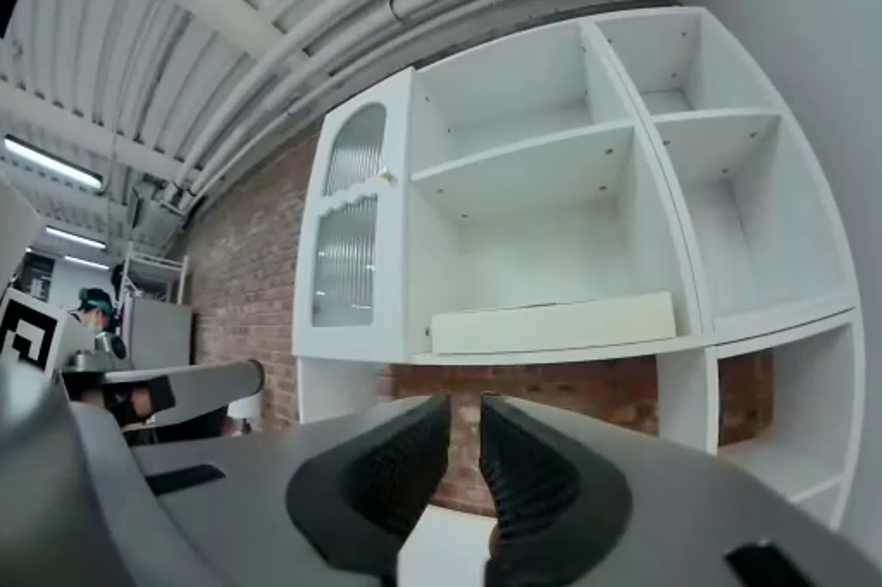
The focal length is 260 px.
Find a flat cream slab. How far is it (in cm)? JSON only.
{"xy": [553, 322], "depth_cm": 31.6}
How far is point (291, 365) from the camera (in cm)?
90.9
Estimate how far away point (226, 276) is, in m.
1.364
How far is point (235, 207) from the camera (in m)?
1.562
